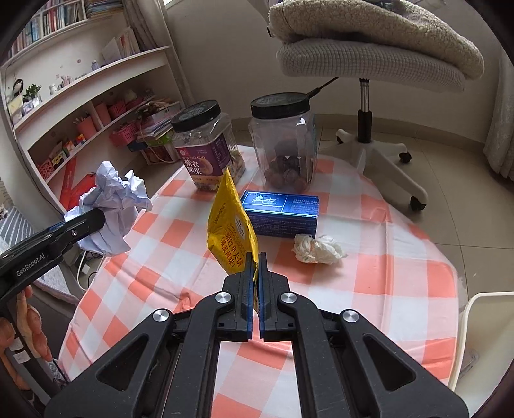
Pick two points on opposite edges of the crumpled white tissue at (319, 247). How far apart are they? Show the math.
Physical size: about 3.3 cm
Edge pixels: (318, 263), (320, 235)
Size in pixels = sqrt((320 - 318)^2 + (263 - 235)^2) = 28 px
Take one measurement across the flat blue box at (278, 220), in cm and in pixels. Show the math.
Physical size: about 6.1 cm
Edge pixels: (277, 236), (280, 193)
Size in pixels = sqrt((280 - 277)^2 + (236 - 193)^2) = 43 px
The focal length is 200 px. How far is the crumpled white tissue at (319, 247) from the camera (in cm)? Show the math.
Depth = focal length * physical size / size in pixels = 200 * 3.3 / 28 = 23.6 cm
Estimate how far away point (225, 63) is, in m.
0.931
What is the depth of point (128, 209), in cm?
15.6
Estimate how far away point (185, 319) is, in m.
0.071
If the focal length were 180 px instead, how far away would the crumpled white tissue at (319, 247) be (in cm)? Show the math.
Depth = focal length * physical size / size in pixels = 180 * 3.3 / 28 = 21.2 cm
